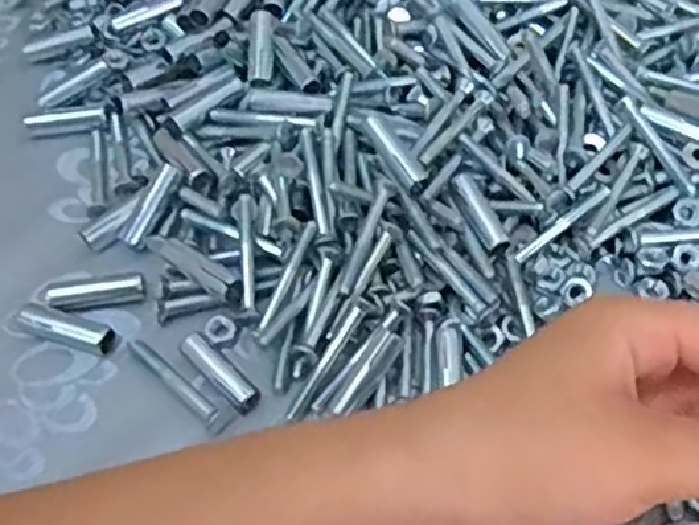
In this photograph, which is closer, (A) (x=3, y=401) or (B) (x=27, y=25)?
(A) (x=3, y=401)

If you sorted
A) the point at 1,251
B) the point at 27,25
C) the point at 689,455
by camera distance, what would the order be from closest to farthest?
the point at 689,455 → the point at 1,251 → the point at 27,25

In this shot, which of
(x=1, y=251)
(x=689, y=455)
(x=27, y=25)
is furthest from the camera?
(x=27, y=25)

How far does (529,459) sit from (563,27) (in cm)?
26.9

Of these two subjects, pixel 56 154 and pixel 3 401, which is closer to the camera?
pixel 3 401

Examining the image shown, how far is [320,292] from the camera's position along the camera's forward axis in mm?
347

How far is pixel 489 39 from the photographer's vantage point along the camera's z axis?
1.344 ft

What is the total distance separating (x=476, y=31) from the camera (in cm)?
40.8

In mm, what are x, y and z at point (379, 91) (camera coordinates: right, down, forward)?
(15, -83, 400)

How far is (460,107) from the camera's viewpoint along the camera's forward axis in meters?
0.389

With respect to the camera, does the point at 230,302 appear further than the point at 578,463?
Yes

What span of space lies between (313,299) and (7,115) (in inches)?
7.65

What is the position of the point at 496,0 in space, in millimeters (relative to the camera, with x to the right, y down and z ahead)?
(75, -134, 416)

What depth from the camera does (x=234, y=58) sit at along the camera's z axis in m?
0.417

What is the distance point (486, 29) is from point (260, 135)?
12.5cm

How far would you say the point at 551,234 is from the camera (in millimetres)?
361

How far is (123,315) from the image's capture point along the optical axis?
357mm

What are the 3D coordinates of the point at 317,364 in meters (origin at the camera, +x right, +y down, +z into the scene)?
(-0.012, 0.041, 0.332)

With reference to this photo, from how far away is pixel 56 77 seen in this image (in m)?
0.436

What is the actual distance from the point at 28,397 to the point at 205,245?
9.6 cm

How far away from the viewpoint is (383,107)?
400 millimetres

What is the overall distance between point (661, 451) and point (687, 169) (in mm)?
194

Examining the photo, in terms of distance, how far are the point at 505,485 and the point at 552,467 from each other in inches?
0.51
